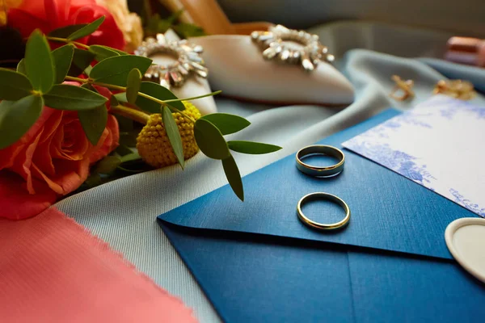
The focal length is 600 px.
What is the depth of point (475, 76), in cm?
38.6
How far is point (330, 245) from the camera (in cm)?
24.3
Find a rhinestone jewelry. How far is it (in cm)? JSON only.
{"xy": [289, 51], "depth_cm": 34.3}
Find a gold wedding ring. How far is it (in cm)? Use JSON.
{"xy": [322, 224], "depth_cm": 24.3}
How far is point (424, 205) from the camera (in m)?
0.261
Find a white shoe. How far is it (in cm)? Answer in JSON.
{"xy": [268, 75], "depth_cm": 34.3}
